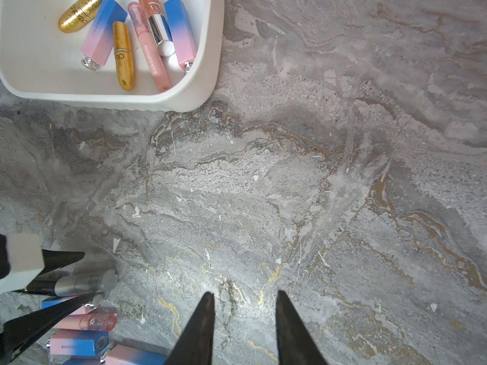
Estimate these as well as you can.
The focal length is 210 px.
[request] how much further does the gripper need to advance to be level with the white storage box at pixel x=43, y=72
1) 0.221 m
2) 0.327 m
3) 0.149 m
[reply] 1)
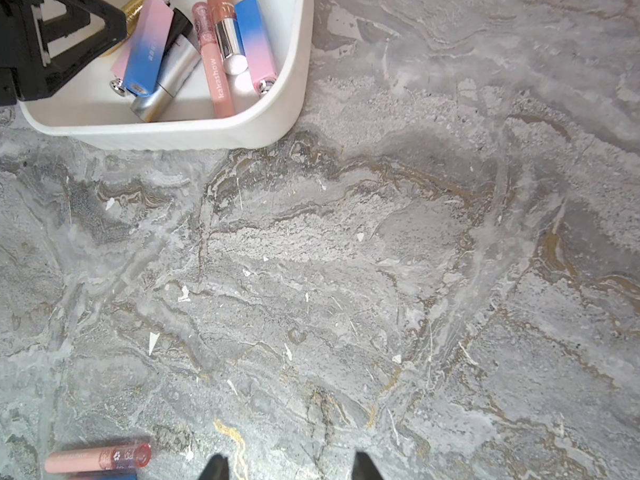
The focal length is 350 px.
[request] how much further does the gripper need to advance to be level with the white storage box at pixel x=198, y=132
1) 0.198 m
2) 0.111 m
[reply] 1)
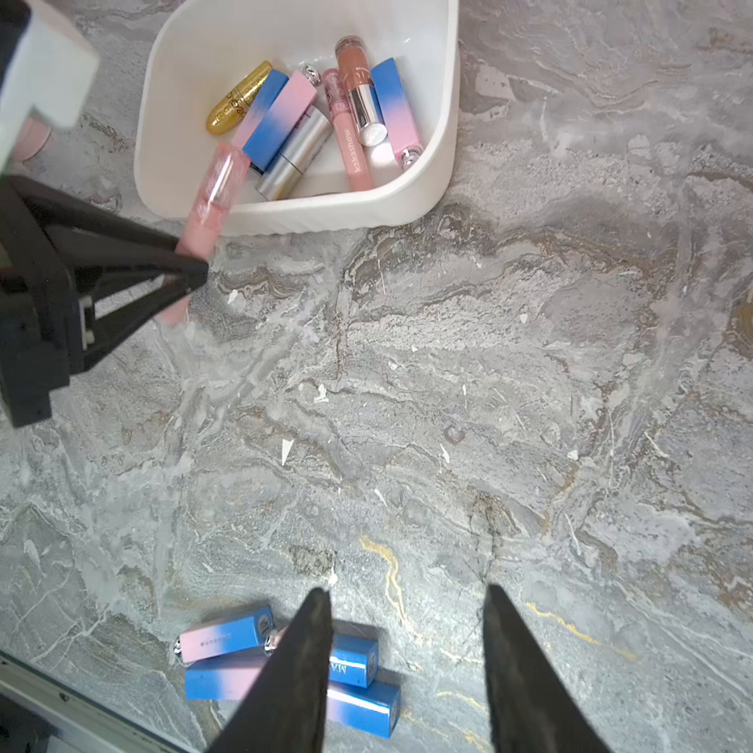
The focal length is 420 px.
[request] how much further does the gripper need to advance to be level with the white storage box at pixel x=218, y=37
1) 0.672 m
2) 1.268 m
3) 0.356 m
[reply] 3)
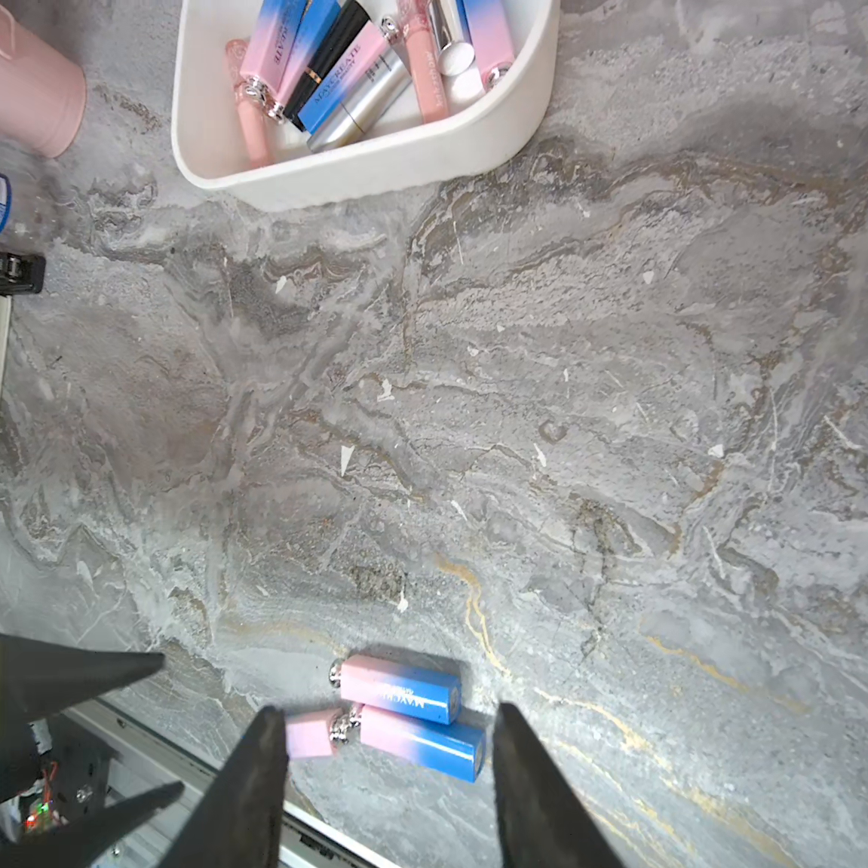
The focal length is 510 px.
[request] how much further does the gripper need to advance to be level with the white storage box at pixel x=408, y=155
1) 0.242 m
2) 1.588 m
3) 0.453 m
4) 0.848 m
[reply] 1)
